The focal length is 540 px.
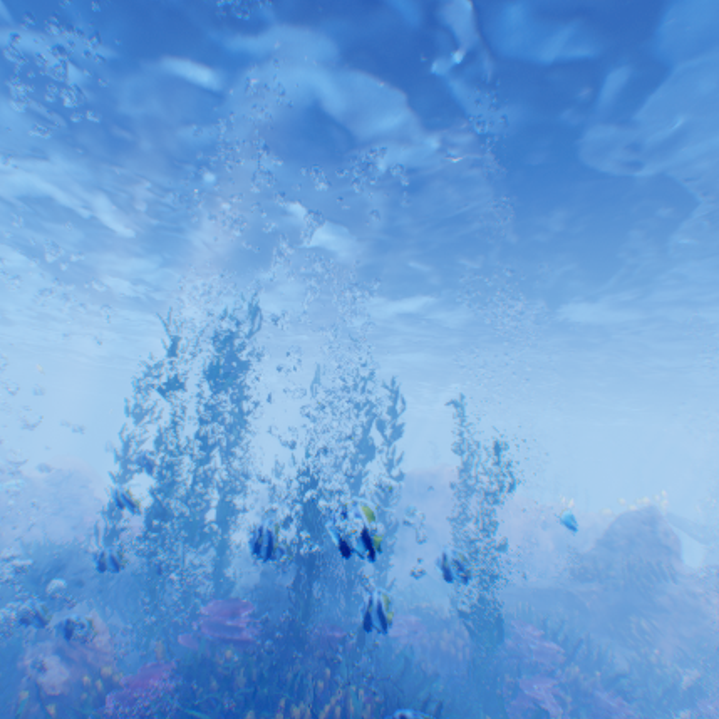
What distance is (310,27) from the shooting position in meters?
10.00

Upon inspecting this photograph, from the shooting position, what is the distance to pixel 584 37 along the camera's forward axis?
32.8 ft

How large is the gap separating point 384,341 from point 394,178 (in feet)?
60.5

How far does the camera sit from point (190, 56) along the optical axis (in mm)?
10812

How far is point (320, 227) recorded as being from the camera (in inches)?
714

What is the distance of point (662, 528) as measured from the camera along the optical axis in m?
18.6

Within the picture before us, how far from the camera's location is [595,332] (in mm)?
27719

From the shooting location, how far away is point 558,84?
11.2 m

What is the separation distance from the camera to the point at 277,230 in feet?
61.0

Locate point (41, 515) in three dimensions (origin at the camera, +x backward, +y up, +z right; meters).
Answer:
(-22.94, -7.05, -14.45)

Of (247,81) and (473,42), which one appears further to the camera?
(247,81)

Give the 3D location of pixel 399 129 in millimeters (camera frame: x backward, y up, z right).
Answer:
(-12808, 5361, 873)

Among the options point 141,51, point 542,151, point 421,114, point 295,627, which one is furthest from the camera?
point 542,151

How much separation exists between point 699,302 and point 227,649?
21.9 meters

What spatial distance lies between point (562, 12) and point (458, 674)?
13717mm

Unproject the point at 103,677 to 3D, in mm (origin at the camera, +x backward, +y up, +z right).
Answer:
(-8821, -5523, -4468)

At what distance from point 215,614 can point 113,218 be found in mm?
14415

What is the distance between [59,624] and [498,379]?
3720cm

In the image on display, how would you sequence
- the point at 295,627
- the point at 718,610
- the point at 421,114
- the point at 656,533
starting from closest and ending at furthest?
the point at 295,627 < the point at 421,114 < the point at 718,610 < the point at 656,533

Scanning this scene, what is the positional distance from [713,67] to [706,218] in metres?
6.46

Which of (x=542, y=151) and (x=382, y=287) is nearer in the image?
(x=542, y=151)

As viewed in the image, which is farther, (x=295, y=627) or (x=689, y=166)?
(x=689, y=166)

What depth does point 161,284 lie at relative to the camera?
2540 centimetres
